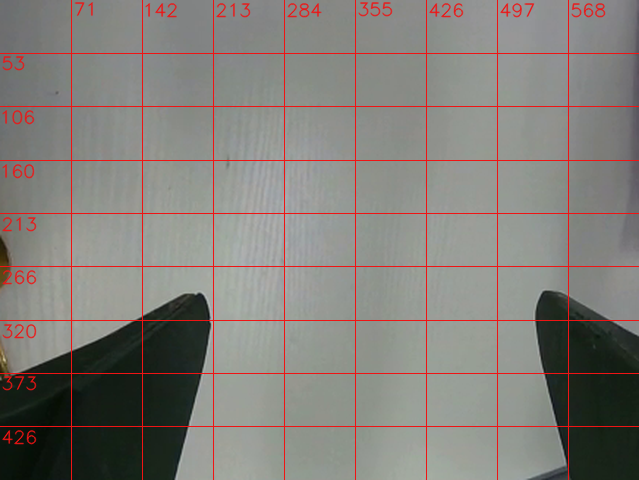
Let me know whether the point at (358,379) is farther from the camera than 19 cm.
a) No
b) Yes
b)
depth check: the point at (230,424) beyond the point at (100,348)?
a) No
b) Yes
b)
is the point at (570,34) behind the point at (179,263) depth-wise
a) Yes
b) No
a)
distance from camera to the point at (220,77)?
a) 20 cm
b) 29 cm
b)
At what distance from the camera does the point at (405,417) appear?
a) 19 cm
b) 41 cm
b)
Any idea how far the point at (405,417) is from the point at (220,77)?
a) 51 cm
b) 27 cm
b)
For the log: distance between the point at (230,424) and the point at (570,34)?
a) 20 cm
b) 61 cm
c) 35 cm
c)
